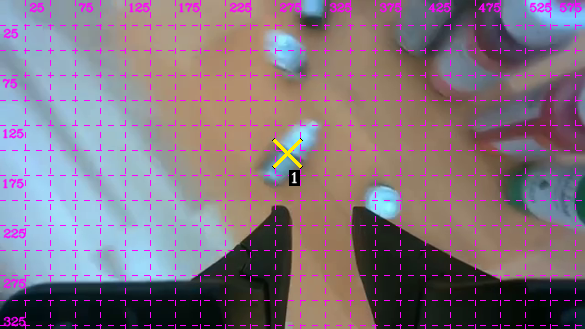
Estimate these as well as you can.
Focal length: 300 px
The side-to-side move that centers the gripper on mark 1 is 0.6 inches to the left.
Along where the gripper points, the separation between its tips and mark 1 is 3.2 inches.
